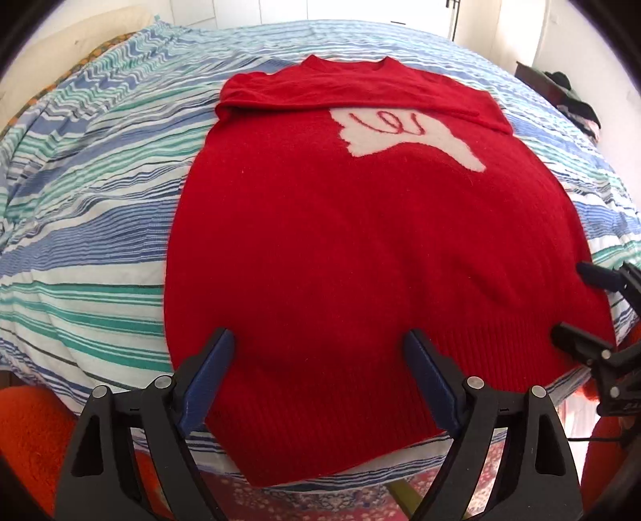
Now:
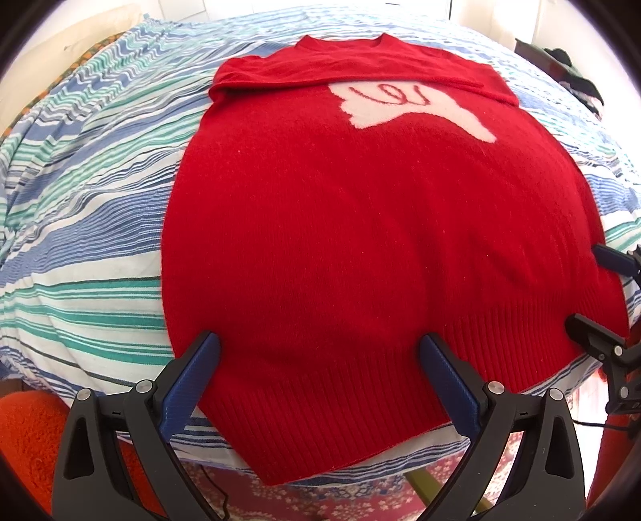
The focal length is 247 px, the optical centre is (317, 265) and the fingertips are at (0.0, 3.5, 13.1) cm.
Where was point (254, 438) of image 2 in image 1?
[246, 442]
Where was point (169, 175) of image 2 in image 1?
[174, 188]
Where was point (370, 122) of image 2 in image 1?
[366, 150]
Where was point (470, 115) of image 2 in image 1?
[463, 145]
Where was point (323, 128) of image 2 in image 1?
[321, 154]
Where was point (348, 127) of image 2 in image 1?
[345, 154]
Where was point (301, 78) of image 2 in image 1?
[304, 101]
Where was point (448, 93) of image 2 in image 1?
[444, 122]
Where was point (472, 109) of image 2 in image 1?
[465, 138]
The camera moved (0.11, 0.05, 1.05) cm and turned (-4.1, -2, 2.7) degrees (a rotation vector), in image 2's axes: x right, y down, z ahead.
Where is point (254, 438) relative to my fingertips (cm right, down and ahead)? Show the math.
Same point in image 1: (246, 442)
Lens distortion: too large to triangulate
Depth ≈ 8.0 cm
Right of the camera ≈ -2.6 cm
Down from the camera ≈ 7.0 cm
Offset = (right, down, depth) − fingertips = (-2.6, 7.0, 8.0) − (0.0, 3.5, 13.1) = (-2.6, 3.5, -5.1) cm
Would closing now pinch that exact spot? no
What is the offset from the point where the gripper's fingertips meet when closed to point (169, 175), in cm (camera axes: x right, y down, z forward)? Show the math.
Same point in image 1: (174, 188)
Lens distortion: too large to triangulate
Depth ≈ 14.6 cm
Right of the camera ≈ -10.7 cm
Down from the camera ≈ -6.4 cm
Offset = (right, down, depth) − fingertips = (-10.7, -6.4, 14.6) − (0.0, 3.5, 13.1) = (-10.7, -9.9, 1.5) cm
Would closing now pinch that exact spot? no
